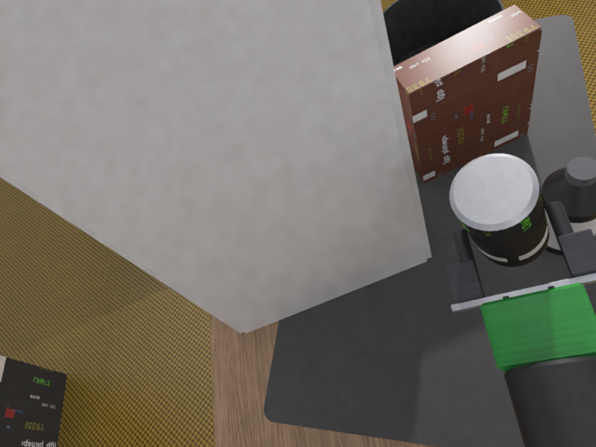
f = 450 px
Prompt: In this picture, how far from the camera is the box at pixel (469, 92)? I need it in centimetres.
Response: About 56.8 cm.

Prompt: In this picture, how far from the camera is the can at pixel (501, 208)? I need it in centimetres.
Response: About 34.2 cm.

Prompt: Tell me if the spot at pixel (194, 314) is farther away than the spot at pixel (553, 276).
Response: Yep.

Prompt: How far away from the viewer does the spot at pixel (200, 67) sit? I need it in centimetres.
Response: About 30.2 cm.

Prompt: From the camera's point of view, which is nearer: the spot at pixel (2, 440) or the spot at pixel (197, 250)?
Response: The spot at pixel (197, 250).

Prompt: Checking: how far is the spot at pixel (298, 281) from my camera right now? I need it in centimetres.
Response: About 58.2 cm.

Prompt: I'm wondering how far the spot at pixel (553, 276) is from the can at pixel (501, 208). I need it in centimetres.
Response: About 29.3 cm.

